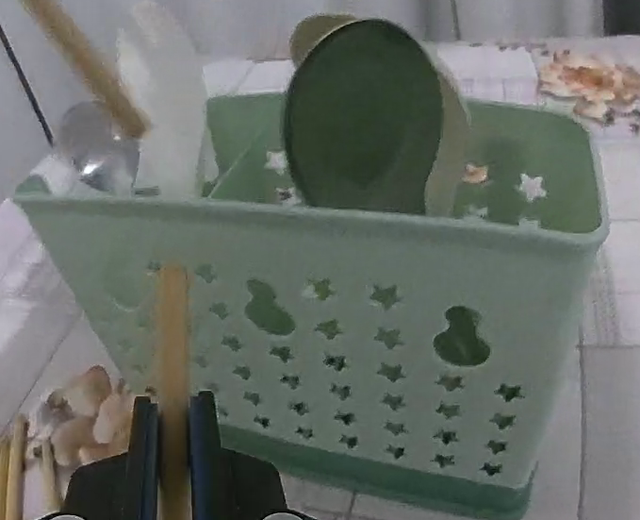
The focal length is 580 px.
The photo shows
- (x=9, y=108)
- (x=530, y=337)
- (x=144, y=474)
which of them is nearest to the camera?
(x=144, y=474)

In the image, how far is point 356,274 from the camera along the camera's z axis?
0.494 ft

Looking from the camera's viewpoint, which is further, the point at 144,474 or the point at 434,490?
the point at 434,490

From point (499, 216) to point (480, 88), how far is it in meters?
0.338

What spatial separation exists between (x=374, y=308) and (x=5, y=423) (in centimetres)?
23.8

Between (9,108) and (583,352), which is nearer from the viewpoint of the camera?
(583,352)

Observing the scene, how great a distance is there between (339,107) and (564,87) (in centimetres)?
41.3

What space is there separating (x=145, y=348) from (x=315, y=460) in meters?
0.084

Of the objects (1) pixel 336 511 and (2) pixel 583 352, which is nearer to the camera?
(1) pixel 336 511

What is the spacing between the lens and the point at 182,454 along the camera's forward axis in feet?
0.354

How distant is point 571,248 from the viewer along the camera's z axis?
122 millimetres

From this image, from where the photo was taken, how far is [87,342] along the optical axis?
1.059 feet

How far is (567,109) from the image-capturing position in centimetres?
43.6

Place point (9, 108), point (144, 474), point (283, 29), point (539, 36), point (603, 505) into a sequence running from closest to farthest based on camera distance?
point (144, 474)
point (603, 505)
point (539, 36)
point (283, 29)
point (9, 108)

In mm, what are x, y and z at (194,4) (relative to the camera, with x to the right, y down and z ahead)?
(-232, -520, 1077)

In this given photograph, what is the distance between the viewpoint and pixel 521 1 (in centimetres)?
90.4

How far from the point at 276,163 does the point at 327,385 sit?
0.260ft

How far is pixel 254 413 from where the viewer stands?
0.738 ft

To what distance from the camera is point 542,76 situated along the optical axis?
0.484 metres

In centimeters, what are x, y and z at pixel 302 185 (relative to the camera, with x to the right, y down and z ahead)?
(-0.4, -1.8, 13.8)

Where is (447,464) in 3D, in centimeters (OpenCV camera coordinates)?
(5.0, 7.4, 20.3)

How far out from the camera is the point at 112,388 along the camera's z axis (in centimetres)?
29.3

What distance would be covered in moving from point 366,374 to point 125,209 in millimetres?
90
